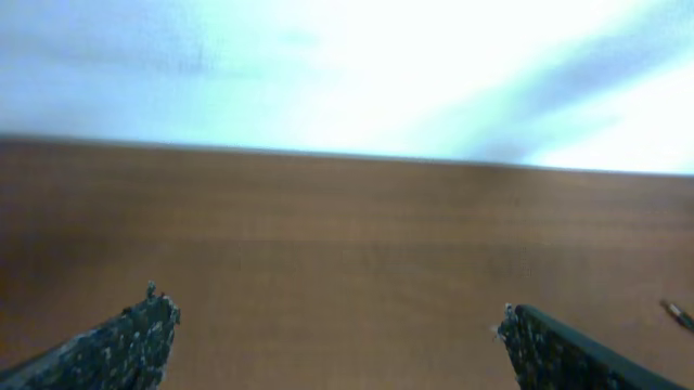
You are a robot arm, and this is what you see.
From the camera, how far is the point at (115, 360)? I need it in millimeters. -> 71 millimeters
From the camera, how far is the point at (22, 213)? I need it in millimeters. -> 399 millimeters
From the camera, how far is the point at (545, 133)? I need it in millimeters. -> 518 millimeters
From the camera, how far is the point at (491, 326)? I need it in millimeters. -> 388 millimeters
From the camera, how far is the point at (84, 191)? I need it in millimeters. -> 428 millimeters
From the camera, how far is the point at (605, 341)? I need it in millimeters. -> 394 millimeters
